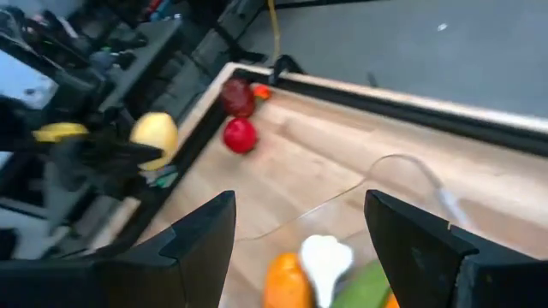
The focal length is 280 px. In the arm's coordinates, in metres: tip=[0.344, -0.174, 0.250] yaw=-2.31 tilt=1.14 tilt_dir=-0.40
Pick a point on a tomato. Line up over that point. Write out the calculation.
Tomato: at (240, 135)
Spot straight below the gripper: (441, 305)
Gap right in the image ≈ -0.244 m
Gap up in the image ≈ 0.309 m
Image right, in the arm's axes = (cos(yaw), sin(yaw)) = (cos(-2.31), sin(-2.31)) = (-0.674, -0.739)
Image up, in the arm's axes = (-sin(yaw), cos(yaw)) = (0.739, -0.674)
Move = gap right · image right + gap up · image up = -0.244 · (-0.674, -0.739) + 0.309 · (0.739, -0.674) = (0.393, -0.028) m
New position = tip + move = (0.344, -0.174) + (0.393, -0.028) = (0.737, -0.202) m
Distance to move = √(0.393² + (-0.028)²) = 0.394 m
Lined up already (within 0.02 m)? 0.394 ≥ 0.02, so no
